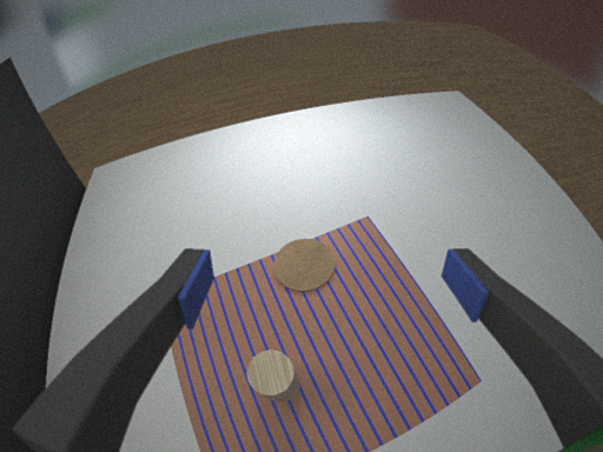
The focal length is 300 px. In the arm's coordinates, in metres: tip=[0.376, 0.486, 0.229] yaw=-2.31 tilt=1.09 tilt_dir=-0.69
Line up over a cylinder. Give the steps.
Cylinder: at (273, 376)
Going straight down, the gripper lands at: (330, 386)
Error right in the picture ~ -0.061 m
Error up in the picture ~ 0.002 m
Picture right, in the arm's axes = (cos(yaw), sin(yaw)) = (cos(-2.31), sin(-2.31)) = (-0.674, -0.739)
Picture up, in the arm's axes = (-sin(yaw), cos(yaw)) = (0.739, -0.674)
Move = error right * picture right + error up * picture up = -0.061 * (-0.674, -0.739) + 0.002 * (0.739, -0.674) = (0.043, 0.044) m
Target = tip + move = (0.376, 0.486) + (0.043, 0.044) = (0.419, 0.530) m
Length of the move = sqrt(0.043**2 + 0.044**2) = 0.062 m
Lined up before the move (within 0.02 m)? 0.062 >= 0.02, so no
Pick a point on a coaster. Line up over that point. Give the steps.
Coaster: at (304, 265)
Going straight down, the gripper lands at: (330, 386)
Error right in the picture ~ -0.032 m
Error up in the picture ~ 0.188 m
Picture right, in the arm's axes = (cos(yaw), sin(yaw)) = (cos(-2.31), sin(-2.31)) = (-0.674, -0.739)
Picture up, in the arm's axes = (-sin(yaw), cos(yaw)) = (0.739, -0.674)
Move = error right * picture right + error up * picture up = -0.032 * (-0.674, -0.739) + 0.188 * (0.739, -0.674) = (0.161, -0.103) m
Target = tip + move = (0.376, 0.486) + (0.161, -0.103) = (0.537, 0.383) m
Length of the move = sqrt(0.161**2 + (-0.103)**2) = 0.191 m
Lined up before the move (within 0.02 m)? 0.191 >= 0.02, so no
